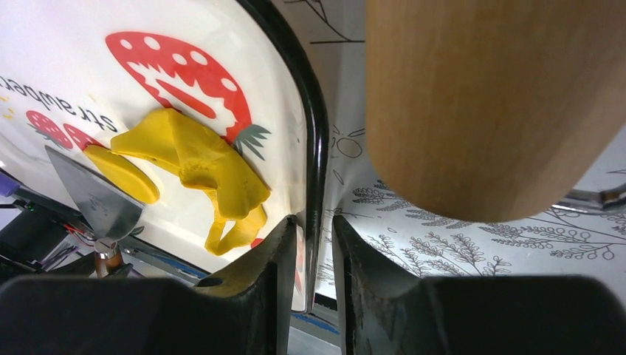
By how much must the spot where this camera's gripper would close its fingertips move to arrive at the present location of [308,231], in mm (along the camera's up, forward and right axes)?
(-5, 0, -3)

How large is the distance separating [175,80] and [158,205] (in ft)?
0.493

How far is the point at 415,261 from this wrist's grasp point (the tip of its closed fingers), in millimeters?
52

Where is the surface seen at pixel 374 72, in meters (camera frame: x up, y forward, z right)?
(0.016, 0.048, 0.009)

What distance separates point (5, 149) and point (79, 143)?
0.561ft

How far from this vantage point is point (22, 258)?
1.364ft

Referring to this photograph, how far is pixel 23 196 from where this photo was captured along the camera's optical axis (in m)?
0.441

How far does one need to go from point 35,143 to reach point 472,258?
0.316m

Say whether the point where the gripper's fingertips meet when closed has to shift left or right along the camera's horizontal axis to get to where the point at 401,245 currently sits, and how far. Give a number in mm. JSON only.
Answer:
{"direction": "right", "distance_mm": 40}

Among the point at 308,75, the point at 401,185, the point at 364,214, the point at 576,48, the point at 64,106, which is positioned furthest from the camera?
the point at 64,106

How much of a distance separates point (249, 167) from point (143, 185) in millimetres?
106

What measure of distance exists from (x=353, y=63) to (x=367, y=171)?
0.043 meters

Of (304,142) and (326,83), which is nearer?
(326,83)

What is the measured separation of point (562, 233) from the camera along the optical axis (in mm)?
101

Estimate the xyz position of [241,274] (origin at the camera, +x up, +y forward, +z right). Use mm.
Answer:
(-23, 78, -18)

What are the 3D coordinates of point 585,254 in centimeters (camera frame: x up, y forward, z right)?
(-2.4, 10.4, 8.8)

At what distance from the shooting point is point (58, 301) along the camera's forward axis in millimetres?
32

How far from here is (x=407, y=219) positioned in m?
0.130

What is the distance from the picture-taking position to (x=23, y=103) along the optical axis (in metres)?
0.196

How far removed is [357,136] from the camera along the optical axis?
0.105 m

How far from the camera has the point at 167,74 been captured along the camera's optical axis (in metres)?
0.116

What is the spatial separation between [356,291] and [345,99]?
2.17 inches

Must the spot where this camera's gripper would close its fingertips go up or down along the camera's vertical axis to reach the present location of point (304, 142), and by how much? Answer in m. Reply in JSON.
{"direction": "up", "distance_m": 0.032}

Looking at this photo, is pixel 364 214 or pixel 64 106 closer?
pixel 364 214

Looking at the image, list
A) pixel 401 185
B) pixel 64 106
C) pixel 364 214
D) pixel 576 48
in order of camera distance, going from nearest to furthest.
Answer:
1. pixel 576 48
2. pixel 401 185
3. pixel 364 214
4. pixel 64 106

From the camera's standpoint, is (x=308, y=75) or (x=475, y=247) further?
(x=475, y=247)

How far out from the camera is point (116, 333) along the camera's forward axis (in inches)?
1.19
